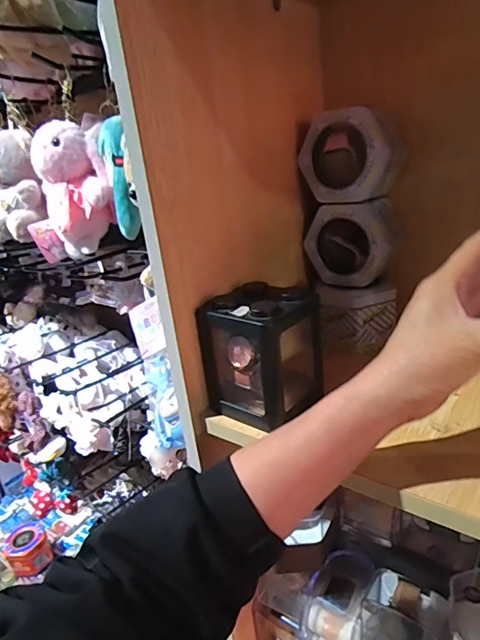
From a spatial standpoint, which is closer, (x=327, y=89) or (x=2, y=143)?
(x=327, y=89)

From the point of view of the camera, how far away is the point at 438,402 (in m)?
0.291

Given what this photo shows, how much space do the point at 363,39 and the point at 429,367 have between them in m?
0.359

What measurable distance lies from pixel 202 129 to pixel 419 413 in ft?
0.878

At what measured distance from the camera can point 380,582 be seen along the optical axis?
0.434m

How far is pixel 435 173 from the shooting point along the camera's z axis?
477mm

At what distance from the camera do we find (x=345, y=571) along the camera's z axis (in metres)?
0.493

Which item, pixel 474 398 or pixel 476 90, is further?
pixel 476 90

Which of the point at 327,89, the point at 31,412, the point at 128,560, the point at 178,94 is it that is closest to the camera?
the point at 128,560

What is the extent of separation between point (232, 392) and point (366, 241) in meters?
0.205

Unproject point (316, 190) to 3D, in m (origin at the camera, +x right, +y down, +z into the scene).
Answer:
(0.079, -0.135, 0.473)

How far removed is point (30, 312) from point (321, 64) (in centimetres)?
88.9

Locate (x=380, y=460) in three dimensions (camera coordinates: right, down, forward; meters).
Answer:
(0.102, 0.101, 0.325)

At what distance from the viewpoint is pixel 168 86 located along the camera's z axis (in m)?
0.335

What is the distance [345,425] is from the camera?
0.916ft

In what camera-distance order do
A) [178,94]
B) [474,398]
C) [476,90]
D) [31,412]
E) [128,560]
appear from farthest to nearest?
[31,412], [476,90], [474,398], [178,94], [128,560]

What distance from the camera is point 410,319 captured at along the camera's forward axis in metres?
0.290

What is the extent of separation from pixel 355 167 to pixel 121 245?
0.297m

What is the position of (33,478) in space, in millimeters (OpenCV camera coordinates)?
(-464, 356, 1011)

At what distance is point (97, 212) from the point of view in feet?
1.689

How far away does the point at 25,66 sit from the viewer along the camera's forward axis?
560 mm

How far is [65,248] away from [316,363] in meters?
0.346

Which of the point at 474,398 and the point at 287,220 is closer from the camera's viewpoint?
the point at 474,398
